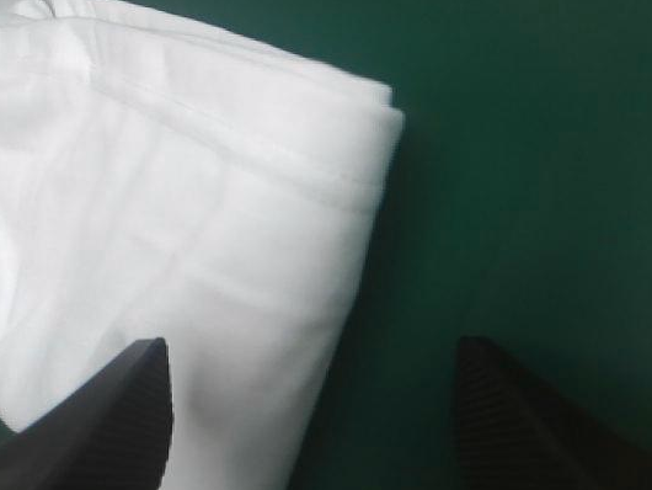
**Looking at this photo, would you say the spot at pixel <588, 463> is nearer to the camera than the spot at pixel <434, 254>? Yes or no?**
yes

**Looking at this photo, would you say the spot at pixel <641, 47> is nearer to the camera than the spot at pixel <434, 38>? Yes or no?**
yes

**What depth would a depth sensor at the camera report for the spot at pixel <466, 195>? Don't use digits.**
thirteen centimetres

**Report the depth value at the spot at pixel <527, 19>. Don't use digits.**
thirteen centimetres

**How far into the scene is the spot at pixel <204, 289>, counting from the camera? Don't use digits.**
fifteen centimetres

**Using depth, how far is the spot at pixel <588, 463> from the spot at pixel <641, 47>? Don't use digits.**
eight centimetres

